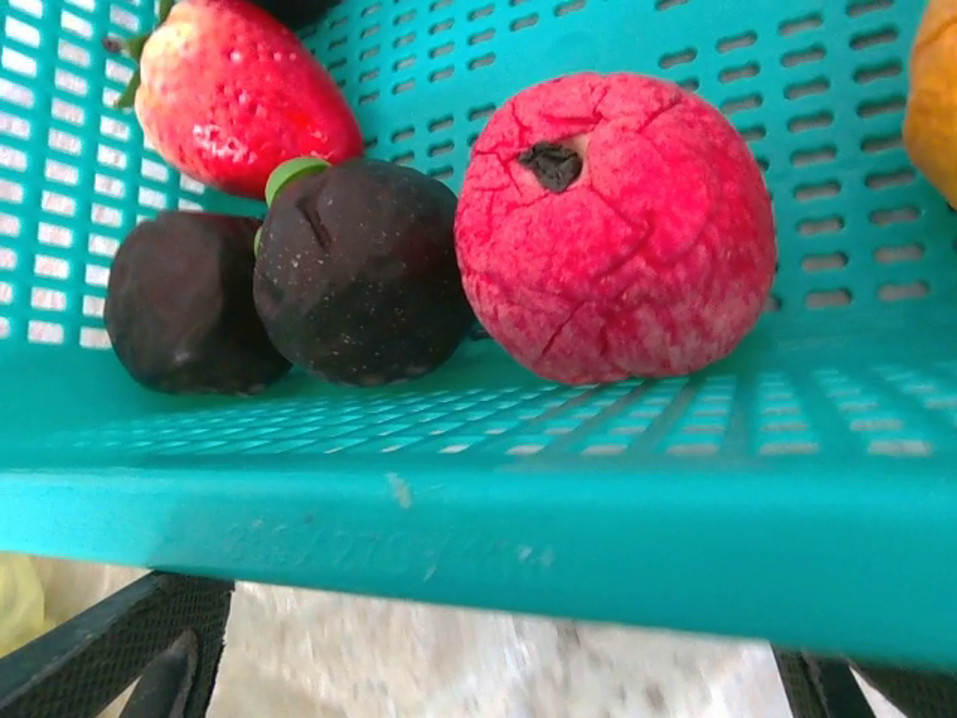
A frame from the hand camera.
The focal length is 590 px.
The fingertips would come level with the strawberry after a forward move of 4.9 inches.
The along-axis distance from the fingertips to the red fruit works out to 1.5 inches.
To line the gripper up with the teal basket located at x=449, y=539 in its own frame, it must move 1.2 inches up.
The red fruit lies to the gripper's right.
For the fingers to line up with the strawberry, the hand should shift 3.1 inches left.
